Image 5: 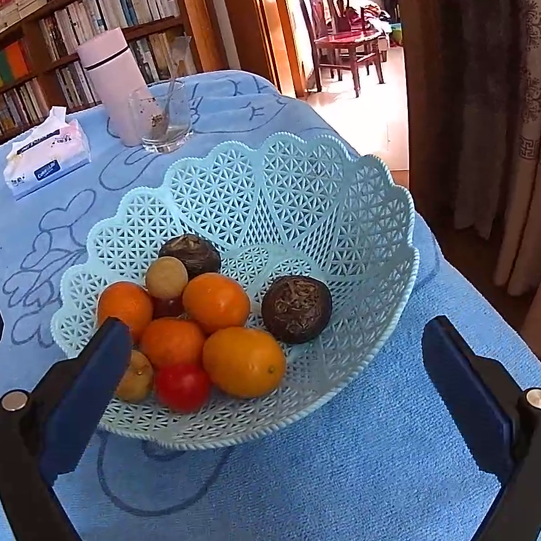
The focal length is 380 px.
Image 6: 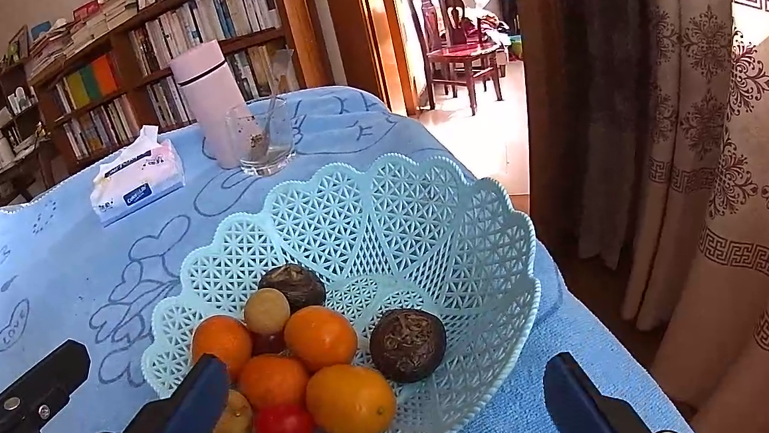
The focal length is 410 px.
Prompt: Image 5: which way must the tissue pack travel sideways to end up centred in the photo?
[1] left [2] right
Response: 2

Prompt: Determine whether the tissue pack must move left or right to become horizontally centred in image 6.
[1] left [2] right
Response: 2

